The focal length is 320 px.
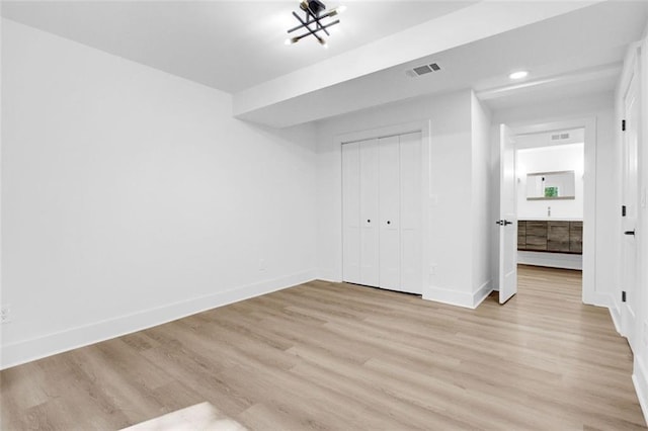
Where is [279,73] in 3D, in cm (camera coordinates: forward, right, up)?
(339, -46, 150)

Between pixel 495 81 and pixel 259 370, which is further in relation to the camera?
pixel 495 81

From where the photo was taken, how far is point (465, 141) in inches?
146

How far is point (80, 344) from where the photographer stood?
2.74 meters

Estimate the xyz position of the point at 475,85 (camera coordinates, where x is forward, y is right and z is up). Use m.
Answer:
(3.56, 1.68, 1.44)

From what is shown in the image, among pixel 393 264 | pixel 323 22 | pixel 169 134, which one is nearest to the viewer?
pixel 323 22

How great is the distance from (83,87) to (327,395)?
10.5 ft

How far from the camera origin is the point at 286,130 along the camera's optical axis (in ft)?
15.6

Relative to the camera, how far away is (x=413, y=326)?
10.2 feet

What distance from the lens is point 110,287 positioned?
2.97 m

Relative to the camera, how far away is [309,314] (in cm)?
351

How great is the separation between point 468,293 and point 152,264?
135 inches

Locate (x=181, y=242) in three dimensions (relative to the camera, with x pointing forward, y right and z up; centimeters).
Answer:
(352, -156, -29)

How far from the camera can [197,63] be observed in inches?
125

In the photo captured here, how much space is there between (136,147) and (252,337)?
84.7 inches

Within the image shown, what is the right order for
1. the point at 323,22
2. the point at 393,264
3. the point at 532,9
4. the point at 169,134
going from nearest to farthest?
the point at 532,9 < the point at 323,22 < the point at 169,134 < the point at 393,264

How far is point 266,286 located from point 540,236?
5.21 meters

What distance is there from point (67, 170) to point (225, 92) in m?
1.91

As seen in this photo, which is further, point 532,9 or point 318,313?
point 318,313

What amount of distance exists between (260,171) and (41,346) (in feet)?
9.25

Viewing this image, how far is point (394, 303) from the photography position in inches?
153

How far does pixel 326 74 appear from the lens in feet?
10.1
